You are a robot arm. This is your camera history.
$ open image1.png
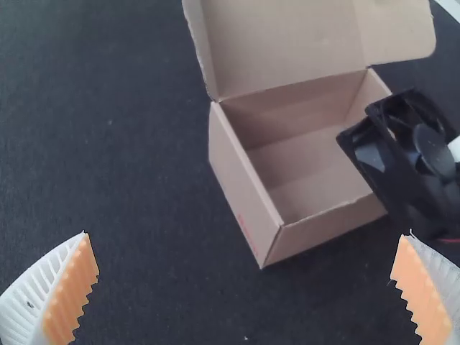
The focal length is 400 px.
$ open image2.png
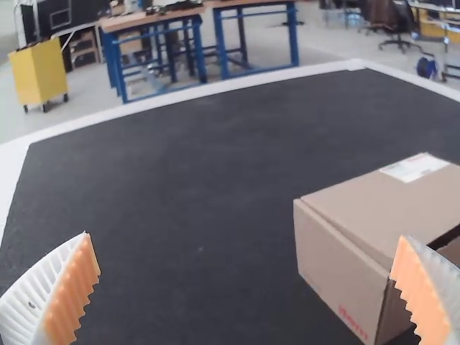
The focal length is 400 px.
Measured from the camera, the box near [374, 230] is 284 millimeters away.
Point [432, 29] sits 4910 millimeters from the camera.
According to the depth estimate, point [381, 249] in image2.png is 260 millimeters from the camera.
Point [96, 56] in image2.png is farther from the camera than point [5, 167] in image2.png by 5977 millimeters.
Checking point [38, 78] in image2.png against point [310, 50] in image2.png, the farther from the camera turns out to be point [310, 50] in image2.png.
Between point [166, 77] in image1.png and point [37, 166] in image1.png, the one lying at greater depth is point [166, 77] in image1.png.
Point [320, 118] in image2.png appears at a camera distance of 783 millimeters.
